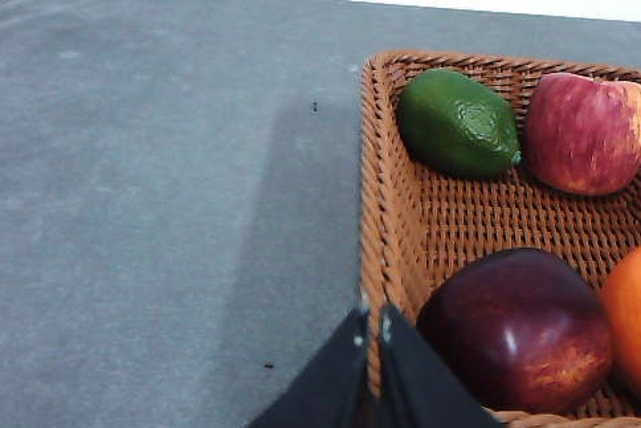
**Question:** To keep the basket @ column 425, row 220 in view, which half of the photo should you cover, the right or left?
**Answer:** Left.

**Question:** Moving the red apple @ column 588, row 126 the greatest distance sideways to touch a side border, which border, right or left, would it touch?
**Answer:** Left.

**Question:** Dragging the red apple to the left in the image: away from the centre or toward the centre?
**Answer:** Toward the centre.

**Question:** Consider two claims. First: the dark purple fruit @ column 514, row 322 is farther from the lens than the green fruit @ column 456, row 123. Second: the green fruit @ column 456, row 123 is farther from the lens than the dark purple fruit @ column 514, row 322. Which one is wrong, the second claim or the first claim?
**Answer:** The first claim.

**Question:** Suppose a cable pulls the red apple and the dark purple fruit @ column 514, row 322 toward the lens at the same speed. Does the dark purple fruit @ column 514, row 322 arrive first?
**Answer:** Yes.

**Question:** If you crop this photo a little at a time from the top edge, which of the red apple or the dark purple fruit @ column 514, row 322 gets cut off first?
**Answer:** The red apple.

